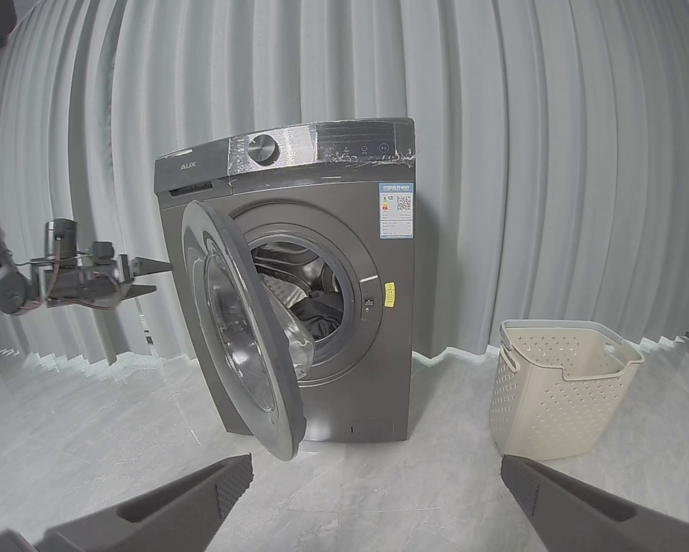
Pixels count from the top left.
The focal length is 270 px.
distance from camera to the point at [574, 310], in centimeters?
97.0 centimeters
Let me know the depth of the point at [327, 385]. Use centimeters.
65.3 centimeters
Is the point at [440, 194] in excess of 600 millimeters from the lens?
yes
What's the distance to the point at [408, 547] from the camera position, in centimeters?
38.4 centimeters
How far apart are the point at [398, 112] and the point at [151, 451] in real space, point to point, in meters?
1.463 meters
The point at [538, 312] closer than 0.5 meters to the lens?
no
